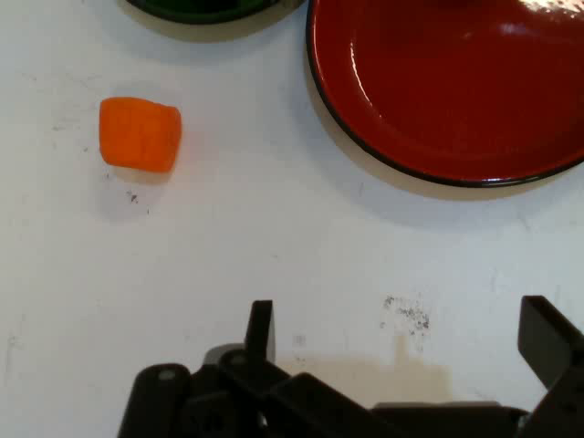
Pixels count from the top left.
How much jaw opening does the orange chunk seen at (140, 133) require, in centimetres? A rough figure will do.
6
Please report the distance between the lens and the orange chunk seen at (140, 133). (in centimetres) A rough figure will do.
40
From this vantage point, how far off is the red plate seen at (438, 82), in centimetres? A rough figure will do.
41
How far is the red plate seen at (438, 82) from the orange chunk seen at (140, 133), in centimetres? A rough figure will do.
22
